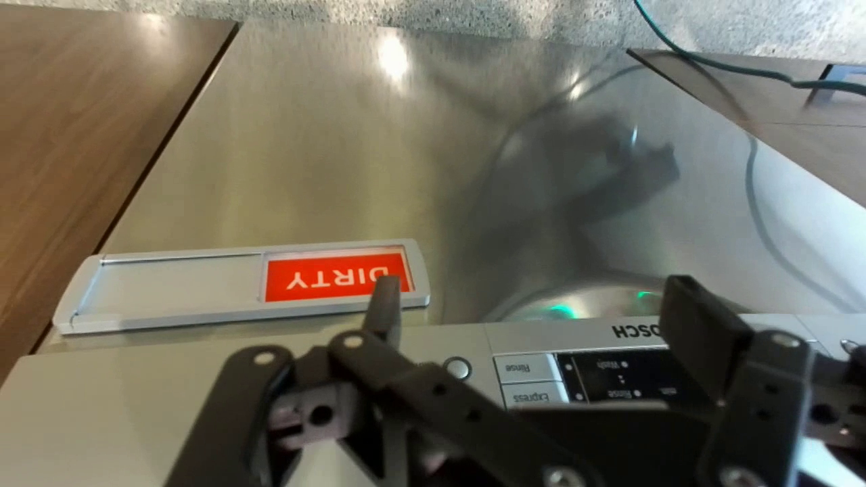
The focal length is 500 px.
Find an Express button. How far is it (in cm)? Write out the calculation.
Position in the image: (534, 392)
Edge pixels: (503, 397), (565, 392)
Apparent size = sqrt((565 - 503)^2 + (397 - 392)^2) = 62 px
True size ≈ 2.9 cm
Distance = focal length * true size / apparent size = 500 * 2.9 / 62 = 23.4 cm
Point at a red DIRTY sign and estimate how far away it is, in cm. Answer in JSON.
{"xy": [325, 276], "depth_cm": 27.1}
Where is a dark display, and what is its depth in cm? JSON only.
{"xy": [609, 373], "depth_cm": 23.2}
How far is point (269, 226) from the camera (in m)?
0.311
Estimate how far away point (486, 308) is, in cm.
27.0
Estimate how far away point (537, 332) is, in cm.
24.4
